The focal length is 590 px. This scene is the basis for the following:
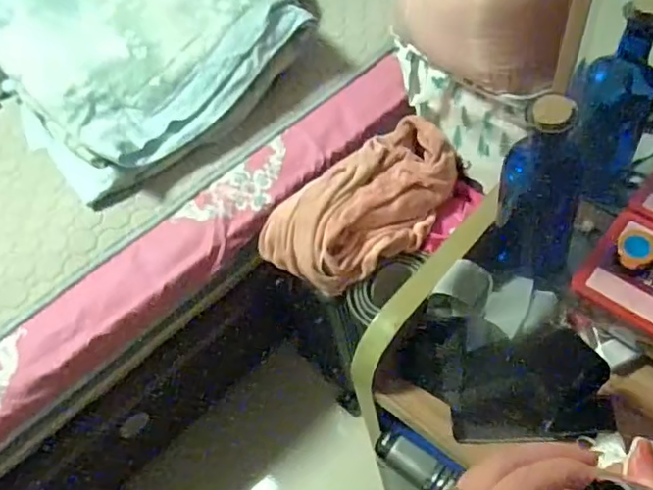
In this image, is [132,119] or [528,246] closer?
[528,246]

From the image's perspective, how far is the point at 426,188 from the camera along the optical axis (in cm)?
99.1

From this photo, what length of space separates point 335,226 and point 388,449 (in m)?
0.36

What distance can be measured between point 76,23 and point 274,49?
1.163ft

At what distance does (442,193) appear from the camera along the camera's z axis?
3.263 ft

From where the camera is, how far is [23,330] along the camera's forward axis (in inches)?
42.82

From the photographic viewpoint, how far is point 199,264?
44.77 inches

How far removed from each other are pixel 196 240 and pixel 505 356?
2.165 feet

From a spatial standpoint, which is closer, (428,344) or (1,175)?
(428,344)

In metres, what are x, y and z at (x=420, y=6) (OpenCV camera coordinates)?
(0.136, -0.333, 0.847)

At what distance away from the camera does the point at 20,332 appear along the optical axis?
3.556ft

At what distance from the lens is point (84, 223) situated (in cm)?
117.3

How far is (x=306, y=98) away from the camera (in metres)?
1.30

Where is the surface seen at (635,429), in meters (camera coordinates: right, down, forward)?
(0.386, 0.230, 0.673)

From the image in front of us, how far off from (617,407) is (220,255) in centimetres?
76.0

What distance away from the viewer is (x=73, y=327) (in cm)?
108.0

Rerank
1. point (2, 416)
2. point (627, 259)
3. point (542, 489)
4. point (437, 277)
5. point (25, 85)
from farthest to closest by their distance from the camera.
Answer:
point (25, 85) > point (2, 416) > point (437, 277) > point (627, 259) > point (542, 489)

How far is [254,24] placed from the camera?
1200mm

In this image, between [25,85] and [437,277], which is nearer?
[437,277]

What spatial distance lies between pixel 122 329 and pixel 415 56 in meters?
0.71

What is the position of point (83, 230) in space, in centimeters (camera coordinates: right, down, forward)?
(-44.1, -2.1, 116.8)

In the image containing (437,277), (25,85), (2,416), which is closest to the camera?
(437,277)

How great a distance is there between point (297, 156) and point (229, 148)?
134mm
